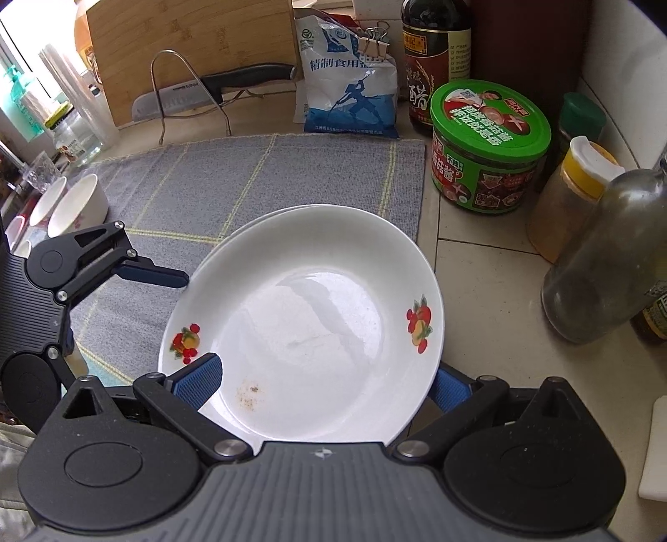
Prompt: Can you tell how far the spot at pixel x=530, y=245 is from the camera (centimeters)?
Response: 22.2cm

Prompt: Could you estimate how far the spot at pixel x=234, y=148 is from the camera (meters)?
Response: 0.360m

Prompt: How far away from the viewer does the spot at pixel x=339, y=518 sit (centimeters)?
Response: 3.7cm

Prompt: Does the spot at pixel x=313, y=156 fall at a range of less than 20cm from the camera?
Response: no

